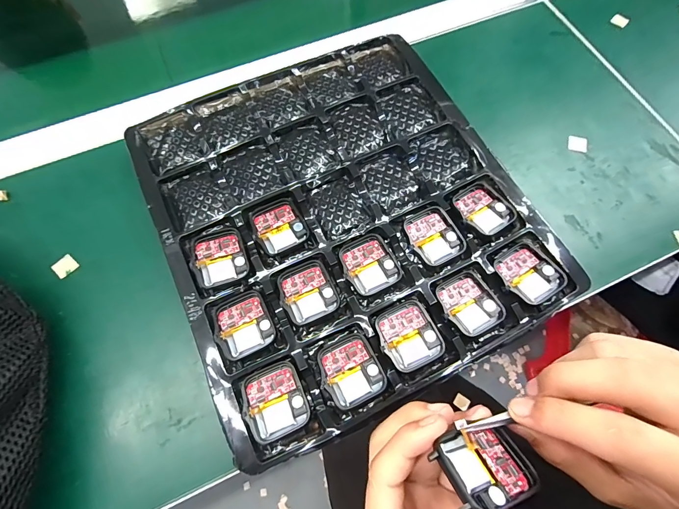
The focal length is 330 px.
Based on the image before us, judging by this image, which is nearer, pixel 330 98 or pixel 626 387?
pixel 626 387

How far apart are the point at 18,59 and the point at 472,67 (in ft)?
3.38

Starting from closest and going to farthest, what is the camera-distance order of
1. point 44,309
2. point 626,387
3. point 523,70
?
1. point 626,387
2. point 44,309
3. point 523,70

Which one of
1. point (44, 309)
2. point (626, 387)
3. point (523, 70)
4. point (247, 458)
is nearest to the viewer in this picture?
point (626, 387)

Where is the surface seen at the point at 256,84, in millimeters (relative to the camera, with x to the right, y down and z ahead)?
(-77, -157, 303)

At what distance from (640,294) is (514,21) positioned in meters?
0.44

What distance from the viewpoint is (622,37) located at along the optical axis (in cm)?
36.5

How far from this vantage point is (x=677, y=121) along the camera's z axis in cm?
31.6

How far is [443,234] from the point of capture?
0.814ft

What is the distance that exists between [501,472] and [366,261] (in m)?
0.14

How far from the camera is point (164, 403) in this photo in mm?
233

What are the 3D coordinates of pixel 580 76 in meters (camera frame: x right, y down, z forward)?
(0.245, -0.181, 0.334)

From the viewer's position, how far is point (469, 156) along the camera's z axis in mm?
274

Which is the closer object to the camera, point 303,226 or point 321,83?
point 303,226

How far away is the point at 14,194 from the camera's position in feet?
0.94

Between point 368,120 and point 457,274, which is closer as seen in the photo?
point 457,274

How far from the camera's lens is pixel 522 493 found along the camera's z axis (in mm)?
151

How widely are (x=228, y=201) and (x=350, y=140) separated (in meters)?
0.11

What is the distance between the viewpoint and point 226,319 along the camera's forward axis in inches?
9.06

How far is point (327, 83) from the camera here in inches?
11.80

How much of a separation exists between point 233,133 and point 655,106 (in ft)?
1.33

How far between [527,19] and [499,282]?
1.054ft

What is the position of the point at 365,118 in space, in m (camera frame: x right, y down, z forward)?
(0.022, -0.118, 0.287)
